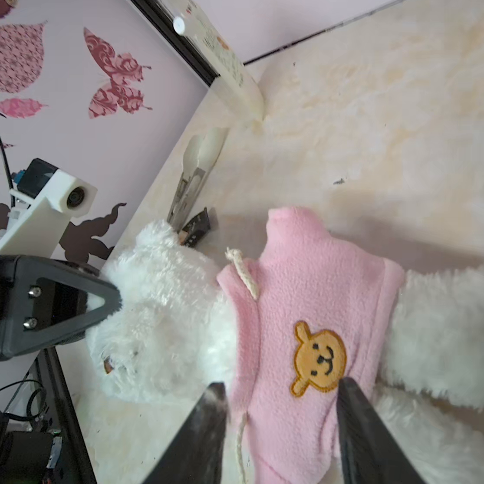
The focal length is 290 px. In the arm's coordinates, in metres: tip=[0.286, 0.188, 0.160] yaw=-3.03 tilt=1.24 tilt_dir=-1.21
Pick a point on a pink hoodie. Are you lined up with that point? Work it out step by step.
Pink hoodie: at (307, 305)
Going straight down, the gripper lands at: (410, 437)
Error right in the image ≈ -0.016 m
Error up in the image ≈ 0.054 m
Image right, in the arm's axes = (cos(yaw), sin(yaw)) = (cos(-3.03), sin(-3.03)) = (-0.994, -0.111)
Image up, in the arm's axes = (-sin(yaw), cos(yaw)) = (0.111, -0.994)
Move = error right × image right + error up × image up = -0.016 × (-0.994, -0.111) + 0.054 × (0.111, -0.994) = (0.022, -0.052) m
Target = tip + move = (0.286, 0.188) + (0.022, -0.052) = (0.308, 0.136) m
Length of the move = √(0.022² + (-0.052)²) = 0.056 m
Lined up (within 0.02 m)? 0.056 ≥ 0.02, so no
